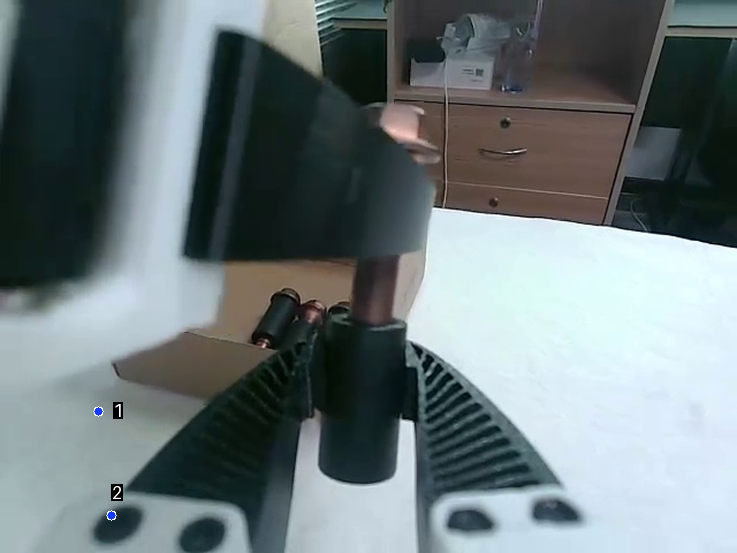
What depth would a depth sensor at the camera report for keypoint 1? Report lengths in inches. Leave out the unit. 11.3
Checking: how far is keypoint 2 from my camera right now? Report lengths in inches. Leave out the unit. 2.9
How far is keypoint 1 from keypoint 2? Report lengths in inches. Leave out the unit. 9.7
